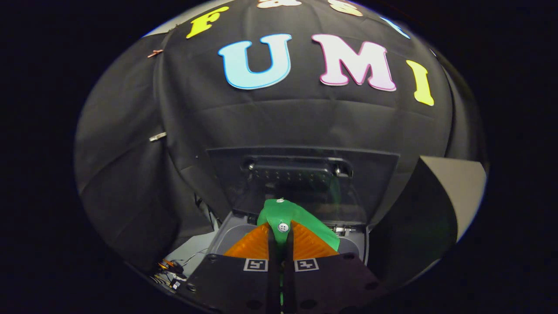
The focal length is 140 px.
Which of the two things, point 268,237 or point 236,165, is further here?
point 236,165

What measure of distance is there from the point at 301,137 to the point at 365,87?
384 millimetres

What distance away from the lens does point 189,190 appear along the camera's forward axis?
84.9cm

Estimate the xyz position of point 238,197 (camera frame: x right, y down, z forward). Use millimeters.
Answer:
(-105, 95, 324)

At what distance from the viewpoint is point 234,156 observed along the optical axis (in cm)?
25.2

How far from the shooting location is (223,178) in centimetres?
29.8

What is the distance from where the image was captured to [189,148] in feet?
2.339

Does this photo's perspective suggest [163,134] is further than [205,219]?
No

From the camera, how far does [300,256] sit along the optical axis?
3.01 inches

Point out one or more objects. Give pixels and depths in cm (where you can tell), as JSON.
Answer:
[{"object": "dark translucent lid", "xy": [301, 183], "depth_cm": 25.0}, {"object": "green garment", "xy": [287, 216]}, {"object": "black cloth wall", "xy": [183, 122], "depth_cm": 62.1}, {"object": "grey washing machine", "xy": [231, 233]}]

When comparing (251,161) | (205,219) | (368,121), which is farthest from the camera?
(205,219)

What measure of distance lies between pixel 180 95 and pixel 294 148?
0.751 m

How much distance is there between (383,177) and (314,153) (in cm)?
13.4

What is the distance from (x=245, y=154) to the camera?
0.244m

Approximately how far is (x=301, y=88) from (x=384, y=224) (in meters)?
0.587

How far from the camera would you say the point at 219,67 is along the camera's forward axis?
45.8 cm

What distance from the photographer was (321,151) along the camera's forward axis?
0.216 meters

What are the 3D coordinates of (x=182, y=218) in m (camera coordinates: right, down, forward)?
(-0.819, 0.516, 0.866)
